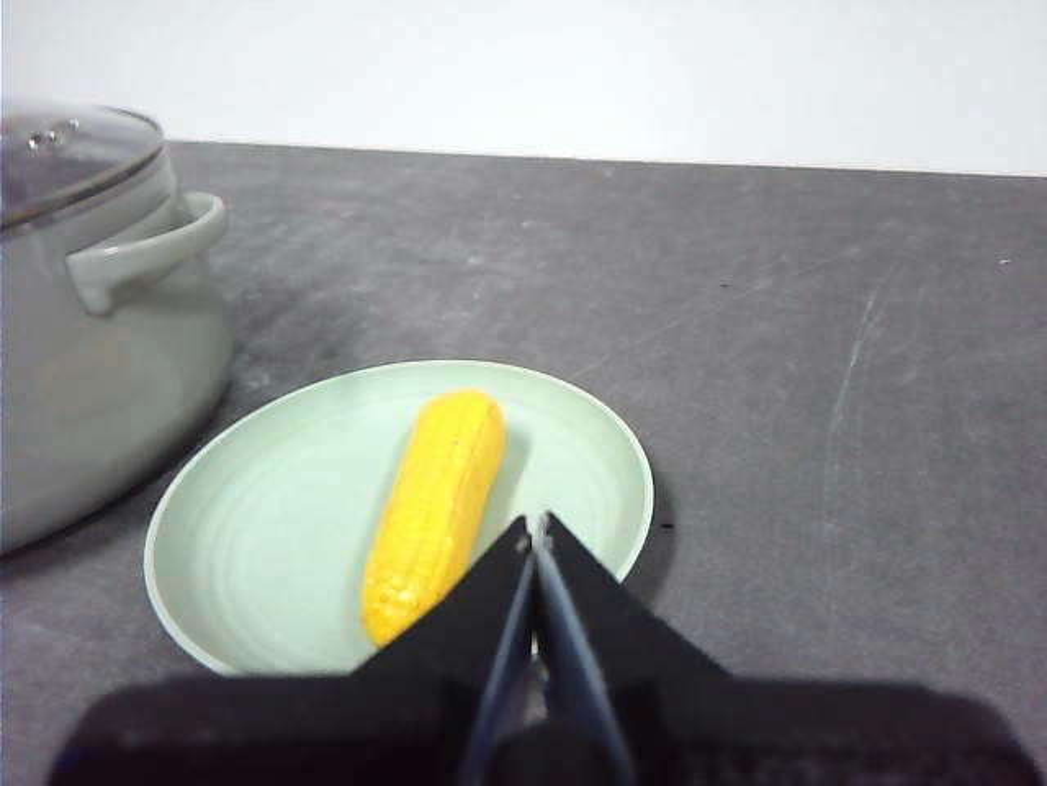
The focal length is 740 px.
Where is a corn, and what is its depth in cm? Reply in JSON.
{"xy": [452, 457], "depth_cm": 29.9}
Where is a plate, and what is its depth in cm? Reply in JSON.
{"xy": [264, 524], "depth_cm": 31.9}
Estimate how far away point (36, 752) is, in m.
0.24
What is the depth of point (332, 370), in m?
0.44
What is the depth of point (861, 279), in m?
0.51
